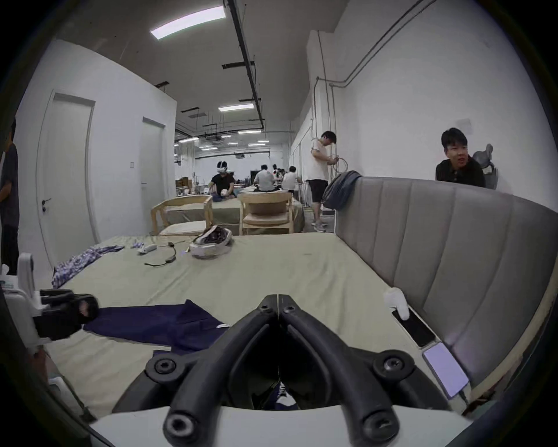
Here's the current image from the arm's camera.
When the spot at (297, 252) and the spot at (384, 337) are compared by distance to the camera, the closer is the spot at (384, 337).
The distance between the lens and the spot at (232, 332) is 6.6 centimeters.
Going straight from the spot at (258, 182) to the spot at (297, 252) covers 431.0 centimeters.
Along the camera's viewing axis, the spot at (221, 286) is 53.3 centimeters out.
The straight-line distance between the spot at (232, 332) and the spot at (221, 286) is 52.9 centimeters.
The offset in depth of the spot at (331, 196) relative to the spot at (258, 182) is -398.1 centimeters.
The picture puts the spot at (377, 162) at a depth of 232.4 centimeters.
